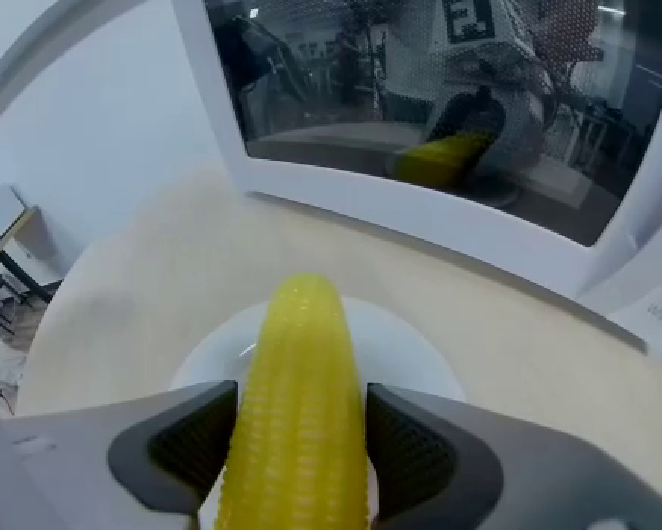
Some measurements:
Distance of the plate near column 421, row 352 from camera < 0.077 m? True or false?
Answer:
False.
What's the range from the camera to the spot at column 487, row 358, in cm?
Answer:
Around 11.6 cm.
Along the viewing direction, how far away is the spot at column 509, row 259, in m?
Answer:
Looks like 0.129 m.
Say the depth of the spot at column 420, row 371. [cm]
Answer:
10.4 cm from the camera.
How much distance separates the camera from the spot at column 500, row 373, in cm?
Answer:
The camera is 10.9 cm from the spot at column 500, row 373.
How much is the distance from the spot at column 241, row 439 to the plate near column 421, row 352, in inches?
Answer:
About 3.7 in, straight-line.
